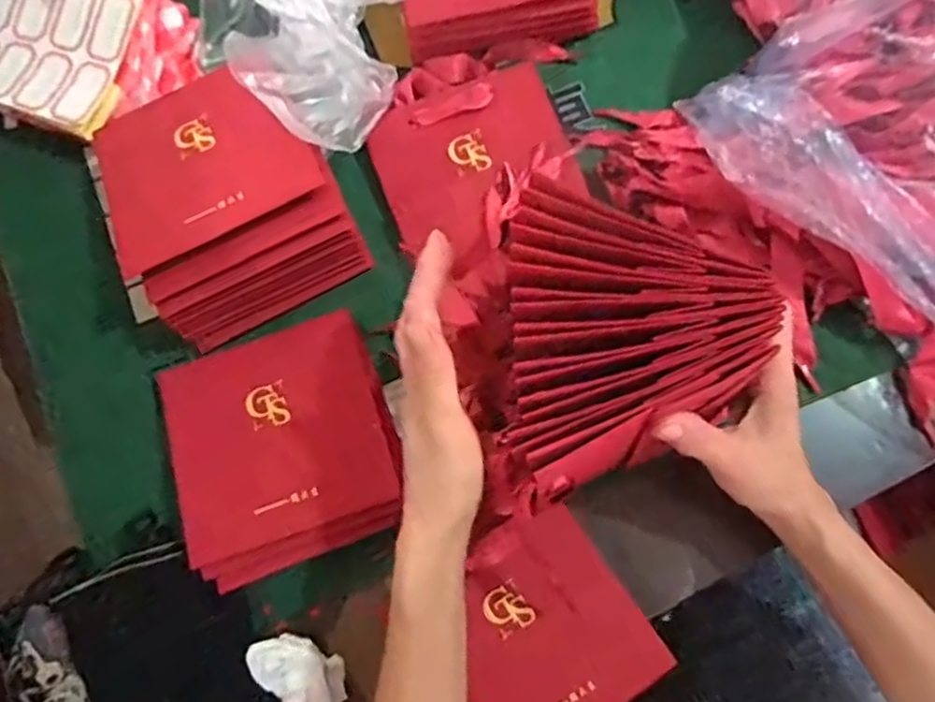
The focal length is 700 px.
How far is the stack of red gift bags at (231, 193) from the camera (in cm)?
48.4
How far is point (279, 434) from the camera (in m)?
0.458
